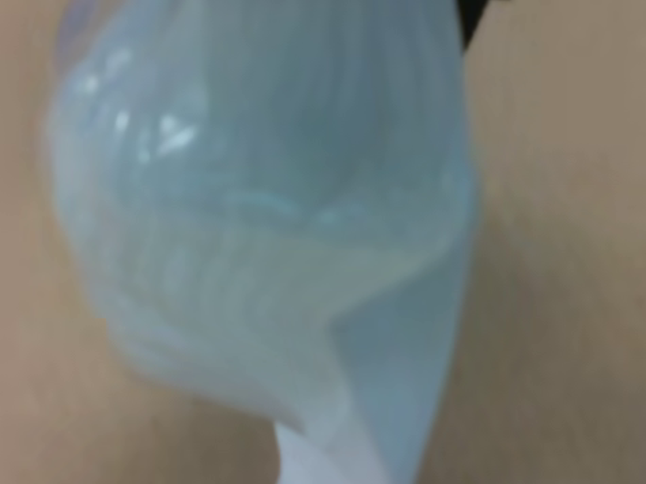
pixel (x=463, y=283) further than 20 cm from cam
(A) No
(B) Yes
A
